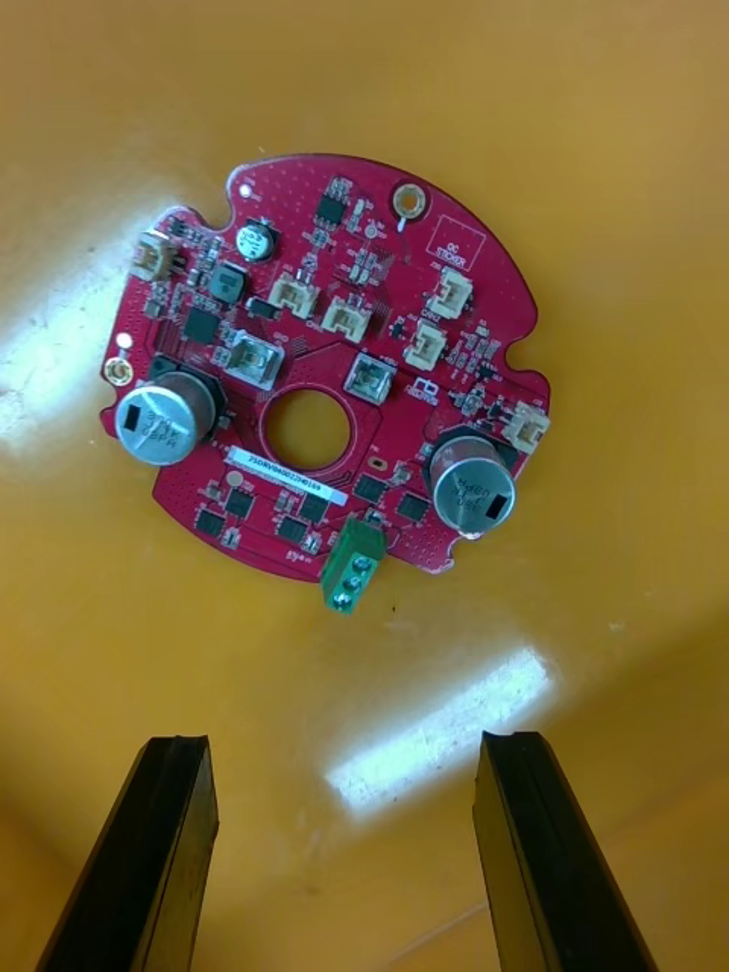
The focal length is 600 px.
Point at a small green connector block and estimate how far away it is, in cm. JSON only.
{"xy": [357, 552], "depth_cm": 12.4}
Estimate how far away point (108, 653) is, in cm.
14.7
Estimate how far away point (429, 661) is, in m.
0.148
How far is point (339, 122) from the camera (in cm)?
11.9
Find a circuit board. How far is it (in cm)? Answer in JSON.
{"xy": [401, 306], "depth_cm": 11.6}
